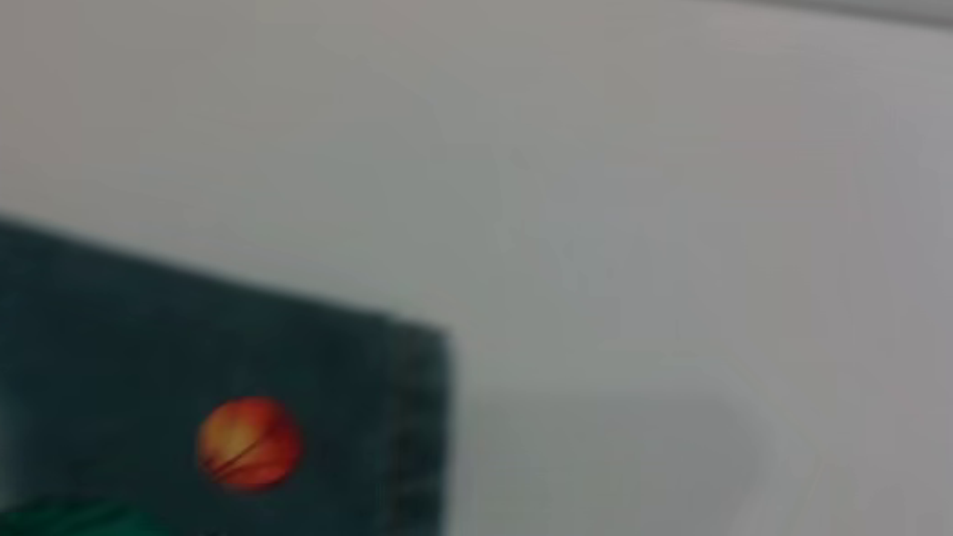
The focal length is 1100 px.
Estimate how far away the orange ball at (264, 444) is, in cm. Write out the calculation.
Actual size ~ 2.9 cm
Endpoints: (198, 444), (300, 444)
Size in pixels = 300 - 198 = 102 px
Depth = focal length * actual size / size in pixels = 1100 * 2.9 / 102 = 31.3 cm
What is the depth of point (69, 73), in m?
0.361
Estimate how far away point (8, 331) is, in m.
0.317
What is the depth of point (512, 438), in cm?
33.0
